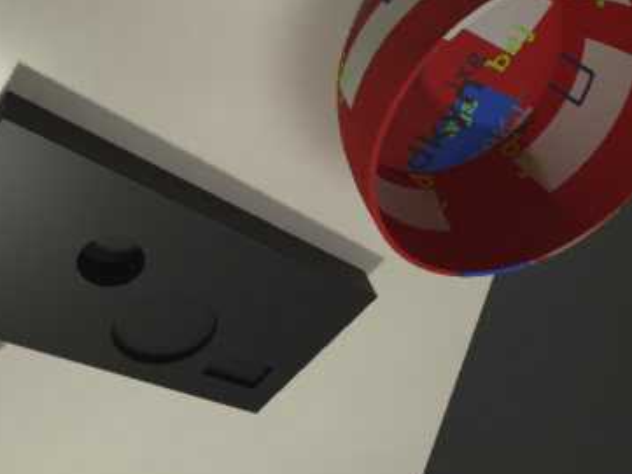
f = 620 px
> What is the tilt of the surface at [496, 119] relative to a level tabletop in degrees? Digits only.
0
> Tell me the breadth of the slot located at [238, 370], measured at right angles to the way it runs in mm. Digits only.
17
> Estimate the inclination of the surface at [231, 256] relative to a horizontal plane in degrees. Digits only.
0
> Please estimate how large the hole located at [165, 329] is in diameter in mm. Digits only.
46
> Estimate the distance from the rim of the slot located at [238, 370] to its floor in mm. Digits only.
4
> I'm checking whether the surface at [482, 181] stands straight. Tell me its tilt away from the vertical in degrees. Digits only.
14
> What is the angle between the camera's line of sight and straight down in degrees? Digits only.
43
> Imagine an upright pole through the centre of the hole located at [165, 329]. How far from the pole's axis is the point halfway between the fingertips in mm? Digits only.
103
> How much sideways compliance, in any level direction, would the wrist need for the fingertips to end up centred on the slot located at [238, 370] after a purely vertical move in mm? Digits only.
144
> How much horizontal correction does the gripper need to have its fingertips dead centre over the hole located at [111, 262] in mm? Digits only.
63
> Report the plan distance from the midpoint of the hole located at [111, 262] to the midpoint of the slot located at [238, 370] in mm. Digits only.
92
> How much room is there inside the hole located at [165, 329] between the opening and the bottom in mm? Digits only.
5
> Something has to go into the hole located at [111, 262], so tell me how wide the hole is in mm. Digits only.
26
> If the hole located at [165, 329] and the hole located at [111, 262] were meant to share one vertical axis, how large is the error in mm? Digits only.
45
